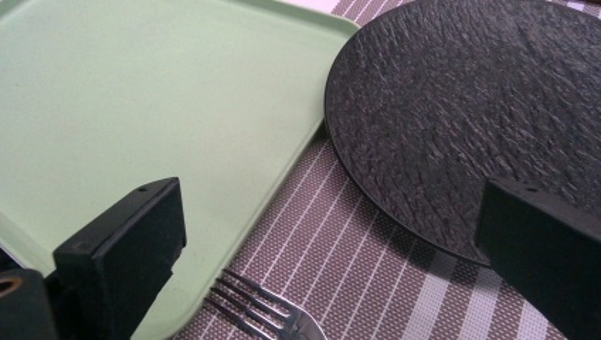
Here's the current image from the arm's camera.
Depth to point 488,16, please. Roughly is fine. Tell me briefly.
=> The camera is 0.23 meters from point 488,16.
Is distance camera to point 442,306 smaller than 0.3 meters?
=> yes
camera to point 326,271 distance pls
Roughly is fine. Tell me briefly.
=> 0.17 meters, roughly.
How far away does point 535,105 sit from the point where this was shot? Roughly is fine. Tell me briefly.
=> I'd estimate 0.19 meters.
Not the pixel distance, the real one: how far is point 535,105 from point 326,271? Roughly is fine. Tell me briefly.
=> roughly 0.17 meters
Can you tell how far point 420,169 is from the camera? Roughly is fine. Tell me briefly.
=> 0.18 meters.
